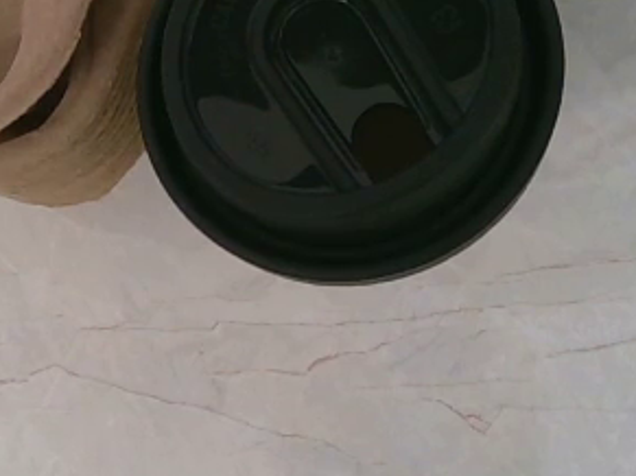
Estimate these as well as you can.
The surface at <363, 33> lies at a distance from the surface at <1, 101> of about 0.08 meters.
The distance between the lens and the surface at <462, 123> is 0.17 meters.
The camera is separated from the surface at <363, 33> by 0.17 meters.
From the surface at <610, 110> to the surface at <335, 60> it is 0.14 meters.
The surface at <610, 110> has a depth from the camera of 0.28 meters.
The range from the camera to the surface at <398, 99> is 0.17 meters.
The 3D distance between the surface at <398, 99> and the surface at <263, 193> comes to 0.03 meters.
The estimated depth of the surface at <263, 193> from the camera is 0.17 meters.
